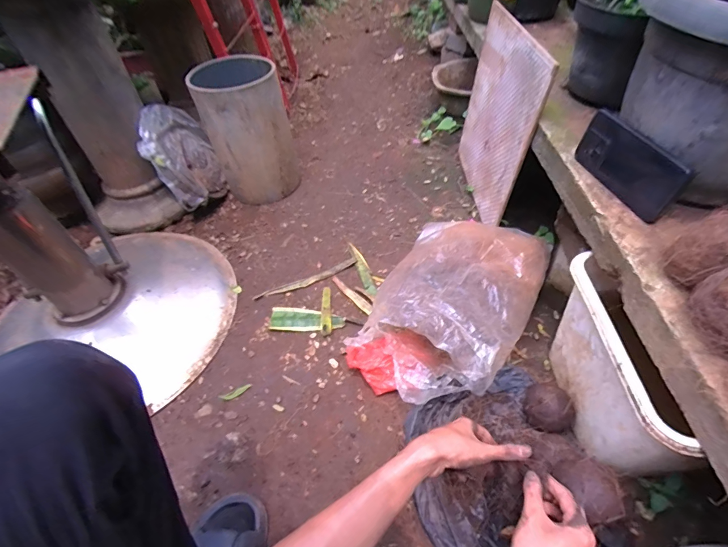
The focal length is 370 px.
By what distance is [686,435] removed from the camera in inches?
14.95

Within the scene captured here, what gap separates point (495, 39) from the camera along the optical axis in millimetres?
854

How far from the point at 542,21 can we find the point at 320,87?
844mm

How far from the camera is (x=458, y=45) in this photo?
137.0cm

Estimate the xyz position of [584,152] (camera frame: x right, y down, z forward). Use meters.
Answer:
(0.344, -0.188, 0.580)

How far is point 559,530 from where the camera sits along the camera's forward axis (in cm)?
39.2

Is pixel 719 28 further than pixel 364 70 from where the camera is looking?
No

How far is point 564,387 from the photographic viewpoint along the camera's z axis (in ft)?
2.09

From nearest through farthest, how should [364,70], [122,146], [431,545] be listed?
[431,545]
[122,146]
[364,70]

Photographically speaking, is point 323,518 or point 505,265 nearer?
point 323,518

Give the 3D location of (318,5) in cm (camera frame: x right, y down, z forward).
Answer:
(-24.2, -143.8, 199.8)

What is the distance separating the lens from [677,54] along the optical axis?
42.3 centimetres

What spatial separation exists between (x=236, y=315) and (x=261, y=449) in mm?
296

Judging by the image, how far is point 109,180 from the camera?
3.087 feet

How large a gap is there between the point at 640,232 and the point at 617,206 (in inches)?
2.11

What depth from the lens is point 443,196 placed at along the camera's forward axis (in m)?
1.05

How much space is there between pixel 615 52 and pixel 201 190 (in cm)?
93.2

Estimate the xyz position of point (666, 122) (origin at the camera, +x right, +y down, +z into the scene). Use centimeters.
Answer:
(37.6, -18.8, 46.2)

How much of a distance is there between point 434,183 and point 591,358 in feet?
2.25

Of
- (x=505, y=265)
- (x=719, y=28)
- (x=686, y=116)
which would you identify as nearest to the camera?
(x=719, y=28)

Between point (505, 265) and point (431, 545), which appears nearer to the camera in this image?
point (431, 545)

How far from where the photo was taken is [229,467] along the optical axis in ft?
2.04

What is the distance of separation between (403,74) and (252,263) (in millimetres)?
1138
